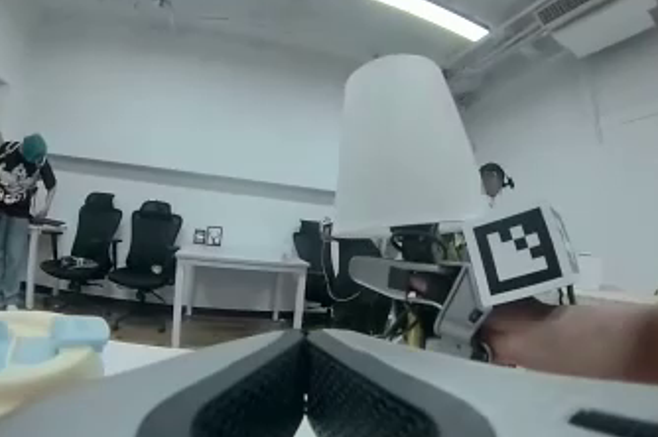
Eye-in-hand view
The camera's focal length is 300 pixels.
> gripper aperture needed for the lamp shade at 406,158?
approx. 0.120 m
